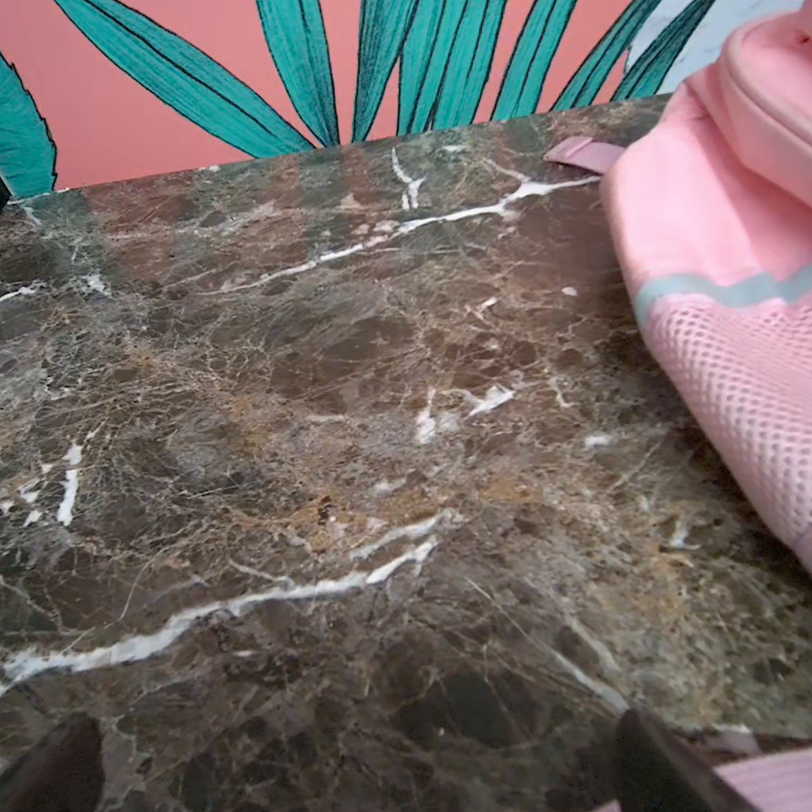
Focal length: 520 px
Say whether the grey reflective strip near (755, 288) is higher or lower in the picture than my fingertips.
higher
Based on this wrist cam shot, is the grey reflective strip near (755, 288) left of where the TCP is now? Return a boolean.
false
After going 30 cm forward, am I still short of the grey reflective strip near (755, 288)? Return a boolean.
false
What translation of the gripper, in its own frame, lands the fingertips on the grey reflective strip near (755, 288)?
right 13.9 cm / up 5.2 cm / forward 11.6 cm
